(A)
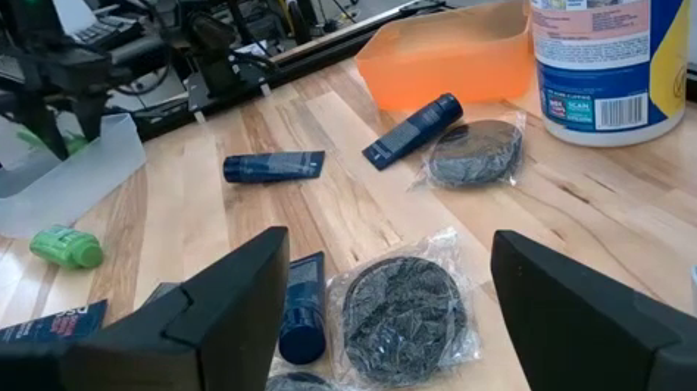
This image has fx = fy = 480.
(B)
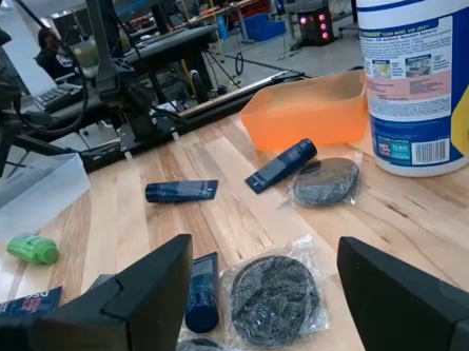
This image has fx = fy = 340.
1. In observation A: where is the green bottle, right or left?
left
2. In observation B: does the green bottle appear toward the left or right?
left
